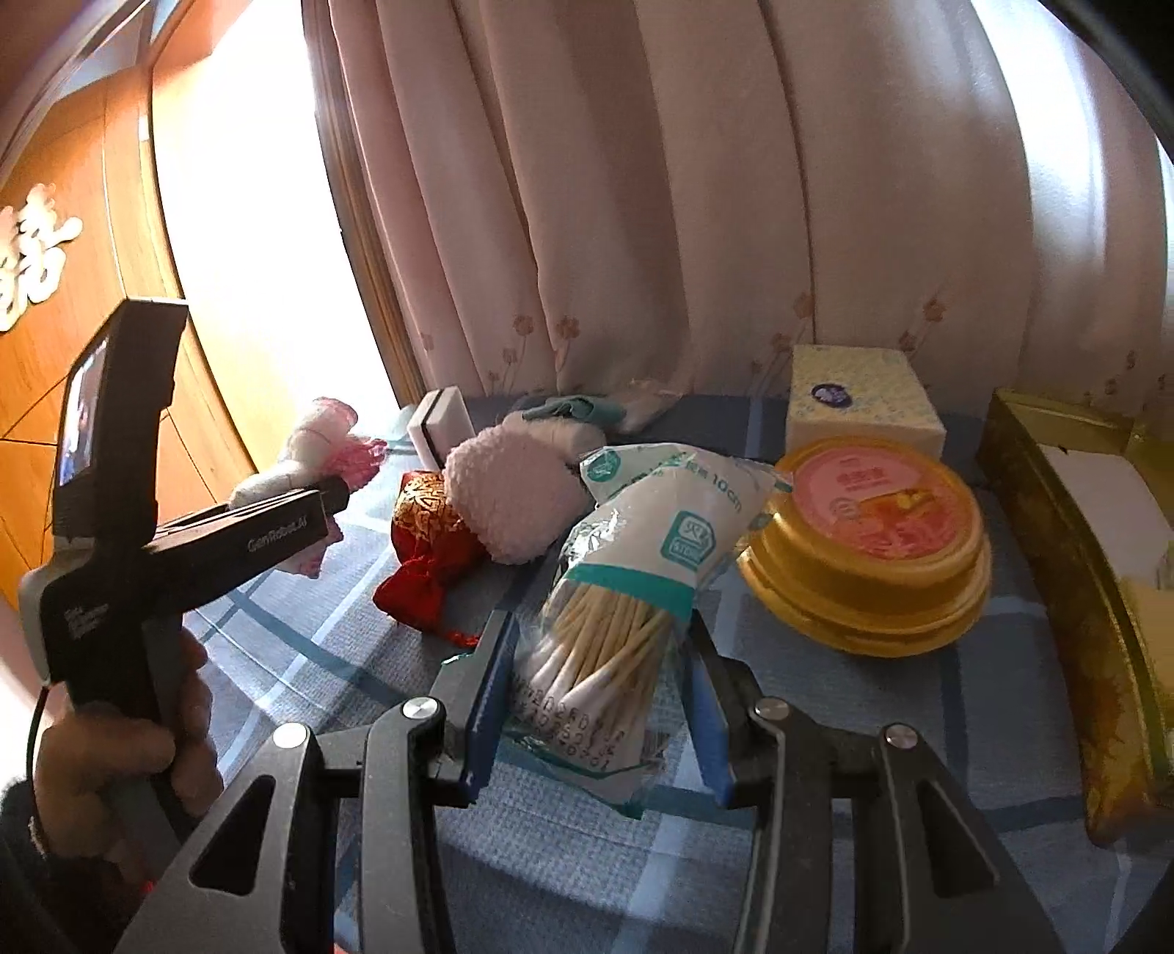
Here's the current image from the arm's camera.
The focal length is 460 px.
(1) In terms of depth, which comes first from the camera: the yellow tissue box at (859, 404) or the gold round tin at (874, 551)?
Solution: the gold round tin
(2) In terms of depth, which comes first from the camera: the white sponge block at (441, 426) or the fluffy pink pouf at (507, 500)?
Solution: the fluffy pink pouf
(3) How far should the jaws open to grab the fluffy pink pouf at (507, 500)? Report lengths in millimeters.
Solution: around 56 mm
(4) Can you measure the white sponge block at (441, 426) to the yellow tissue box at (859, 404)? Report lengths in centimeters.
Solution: around 25.0 cm
